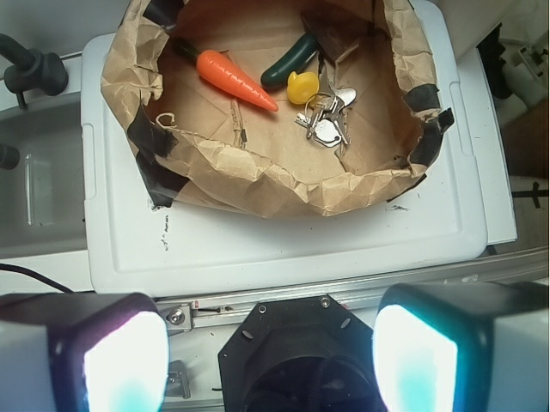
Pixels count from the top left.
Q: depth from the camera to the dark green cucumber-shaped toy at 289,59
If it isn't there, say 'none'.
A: Roughly 28.7cm.
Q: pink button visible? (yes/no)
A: No.
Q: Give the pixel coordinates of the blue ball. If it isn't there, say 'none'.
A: none
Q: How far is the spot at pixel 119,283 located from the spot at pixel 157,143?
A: Roughly 17.8cm.
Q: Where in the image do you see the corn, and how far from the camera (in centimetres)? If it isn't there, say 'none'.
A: none
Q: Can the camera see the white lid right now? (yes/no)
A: Yes.
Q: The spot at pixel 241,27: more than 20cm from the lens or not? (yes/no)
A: Yes.
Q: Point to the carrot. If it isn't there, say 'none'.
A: 235,79
